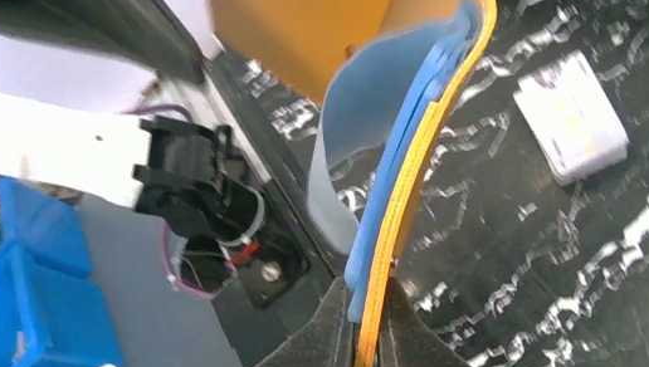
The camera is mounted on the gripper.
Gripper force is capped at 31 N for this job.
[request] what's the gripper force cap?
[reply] 31 N
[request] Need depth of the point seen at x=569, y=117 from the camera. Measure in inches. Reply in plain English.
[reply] 16.0 inches from the camera.
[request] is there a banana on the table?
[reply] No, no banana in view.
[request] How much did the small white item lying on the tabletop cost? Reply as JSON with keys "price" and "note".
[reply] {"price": null, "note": "can't tell the price from a photo"}
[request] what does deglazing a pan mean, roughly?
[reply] Loosening browned bits with liquid.
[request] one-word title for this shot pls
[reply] Grasp
